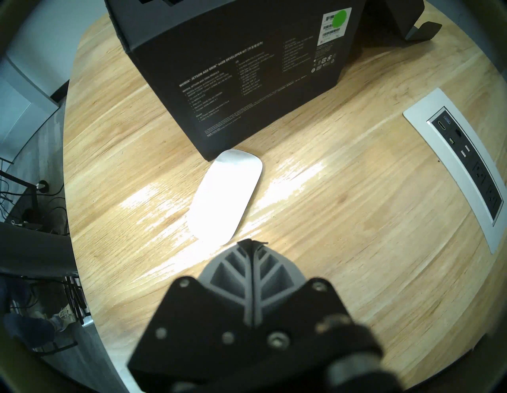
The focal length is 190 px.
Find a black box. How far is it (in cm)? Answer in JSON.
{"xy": [229, 66], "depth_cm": 13.8}
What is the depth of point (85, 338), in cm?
83.5
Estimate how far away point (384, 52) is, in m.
0.269
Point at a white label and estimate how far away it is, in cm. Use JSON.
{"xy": [333, 26], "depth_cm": 15.2}
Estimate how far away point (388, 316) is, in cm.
17.2
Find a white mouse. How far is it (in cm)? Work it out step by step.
Pixel: (226, 189)
Endpoints: (202, 240), (243, 151)
Apparent size = √((243 - 202)² + (240 - 151)²) = 98 px
Actual size ≈ 11.1 cm
Depth = focal length · actual size / apparent size = 190 · 11.1 / 98 = 21.5 cm
